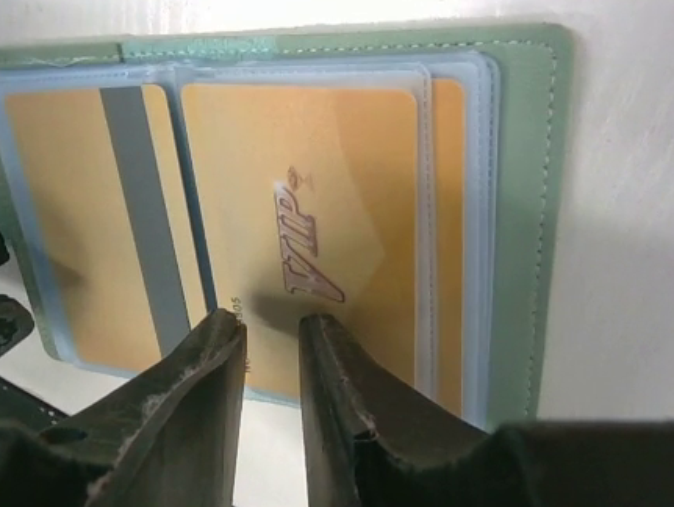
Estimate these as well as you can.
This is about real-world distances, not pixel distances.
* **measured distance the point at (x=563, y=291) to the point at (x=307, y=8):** 8.1 cm
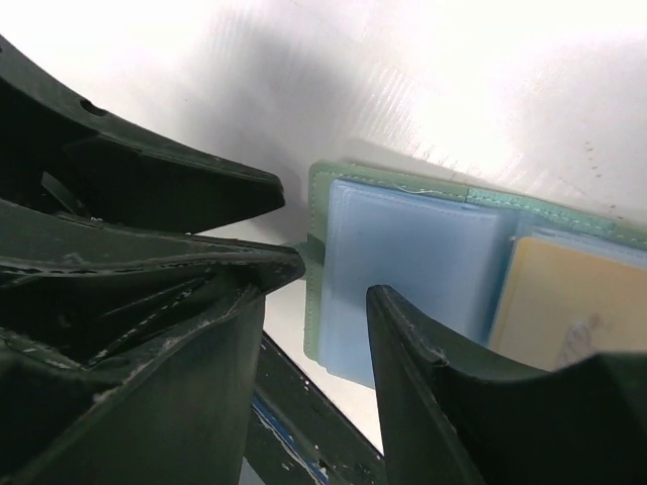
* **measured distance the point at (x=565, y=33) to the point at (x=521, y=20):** 1.3 cm
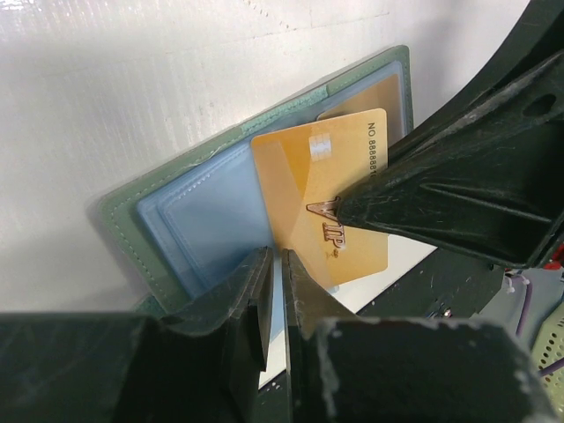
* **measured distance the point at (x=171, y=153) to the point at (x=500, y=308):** 46.3 cm
